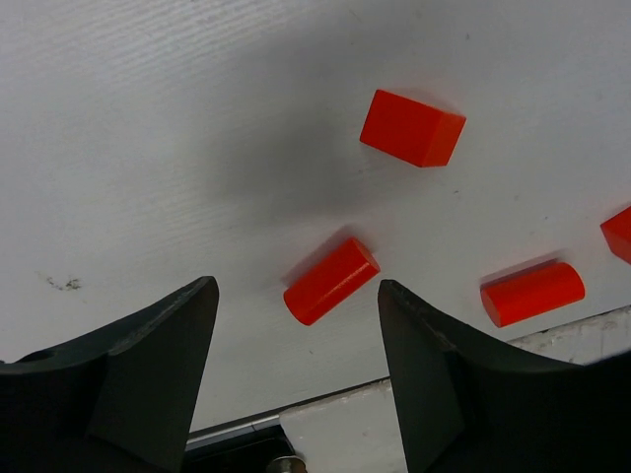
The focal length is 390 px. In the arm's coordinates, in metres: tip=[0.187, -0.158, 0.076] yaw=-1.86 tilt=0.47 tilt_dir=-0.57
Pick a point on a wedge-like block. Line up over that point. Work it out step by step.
Wedge-like block: pixel (412, 128)
Where the gripper would land: (286, 226)
Error right in the picture ~ 0.056 m
Error up in the picture ~ 0.053 m
Picture right, in the arm's axes = (cos(yaw), sin(yaw)) = (cos(-1.86), sin(-1.86)) = (-0.285, -0.958)
Picture up, in the arm's axes = (-sin(yaw), cos(yaw)) = (0.958, -0.285)
Move = error right * picture right + error up * picture up = 0.056 * (-0.285, -0.958) + 0.053 * (0.958, -0.285) = (0.035, -0.069) m
New position = tip + move = (0.187, -0.158) + (0.035, -0.069) = (0.222, -0.227) m
Length of the move = sqrt(0.035**2 + (-0.069)**2) = 0.077 m
Lined up before moving (within 0.02 m)? 0.077 >= 0.02, so no
